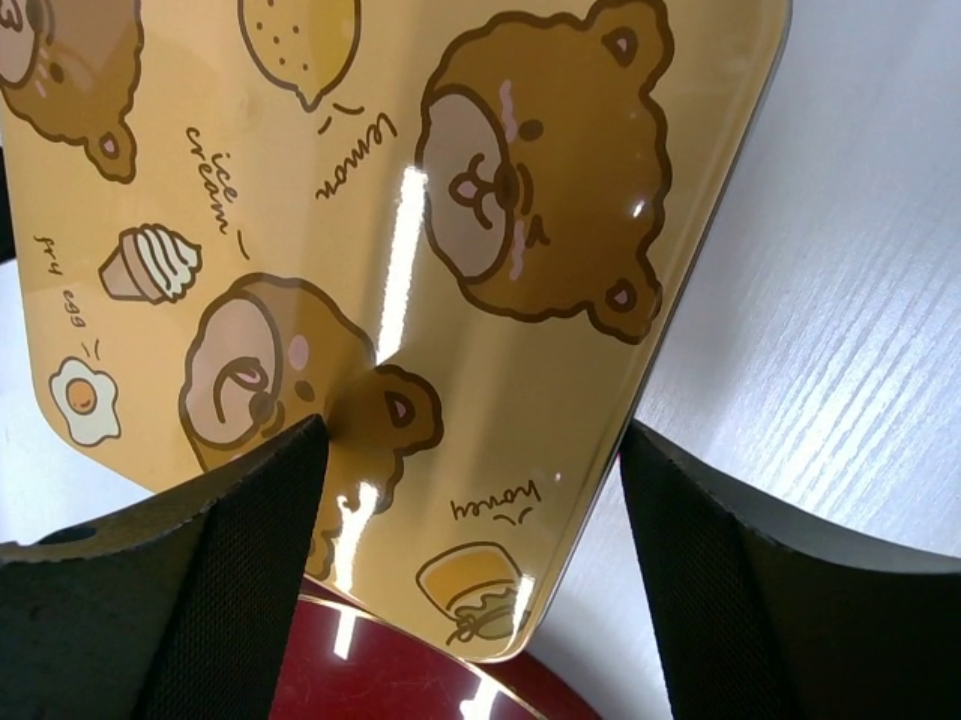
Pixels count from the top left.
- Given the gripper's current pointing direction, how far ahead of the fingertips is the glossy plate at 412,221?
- Approximately 1.6 centimeters
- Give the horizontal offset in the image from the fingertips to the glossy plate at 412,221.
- Left: 1.2 centimeters
